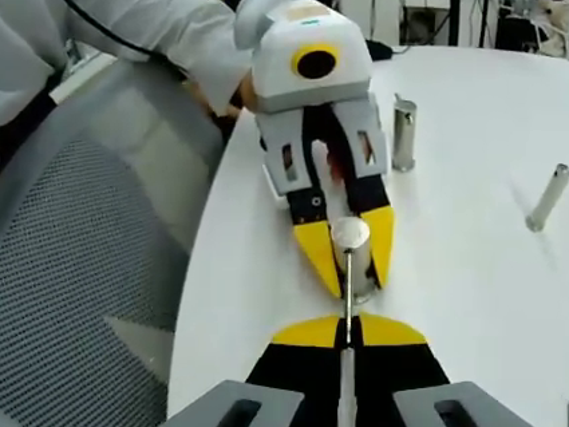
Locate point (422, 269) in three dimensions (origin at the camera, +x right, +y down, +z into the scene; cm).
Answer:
(9.3, 4.0, 17.6)

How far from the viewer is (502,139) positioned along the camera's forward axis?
237 millimetres

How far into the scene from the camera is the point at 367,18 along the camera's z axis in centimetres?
151.6

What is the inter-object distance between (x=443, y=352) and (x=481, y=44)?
2078 millimetres

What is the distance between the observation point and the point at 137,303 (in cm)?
21.1

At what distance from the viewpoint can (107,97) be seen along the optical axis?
224mm

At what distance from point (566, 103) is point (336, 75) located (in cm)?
44.4

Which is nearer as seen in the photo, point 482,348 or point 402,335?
point 402,335

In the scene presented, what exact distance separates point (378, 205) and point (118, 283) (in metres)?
0.211

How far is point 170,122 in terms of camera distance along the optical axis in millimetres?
291

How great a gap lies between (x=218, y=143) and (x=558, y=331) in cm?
39.1

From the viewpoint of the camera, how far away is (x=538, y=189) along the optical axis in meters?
0.185

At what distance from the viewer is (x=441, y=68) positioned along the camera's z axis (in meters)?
0.373

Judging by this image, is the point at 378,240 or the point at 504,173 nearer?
the point at 378,240

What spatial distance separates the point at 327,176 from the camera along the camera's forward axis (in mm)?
258

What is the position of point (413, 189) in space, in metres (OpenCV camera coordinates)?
(0.109, -0.020, 0.224)

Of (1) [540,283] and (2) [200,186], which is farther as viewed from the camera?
(2) [200,186]
